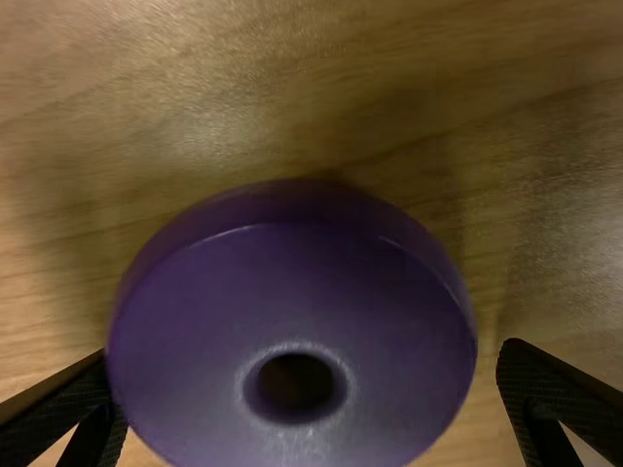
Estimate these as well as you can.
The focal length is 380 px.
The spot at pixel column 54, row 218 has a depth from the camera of 7.7 cm.
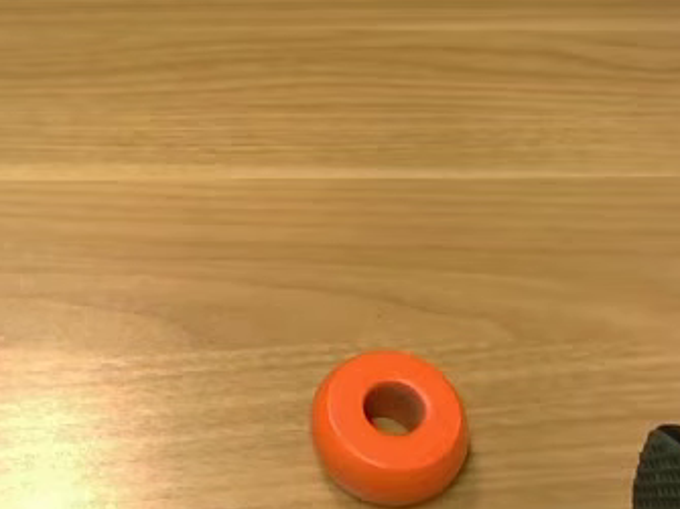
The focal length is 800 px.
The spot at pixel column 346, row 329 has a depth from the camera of 26.1 cm.
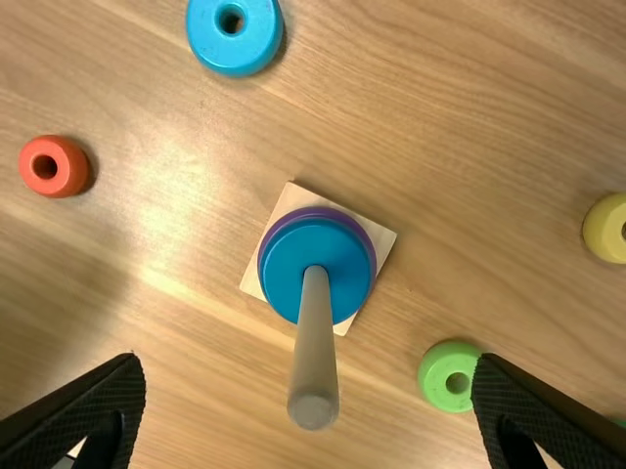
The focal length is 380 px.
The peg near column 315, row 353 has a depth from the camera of 11.8 cm.
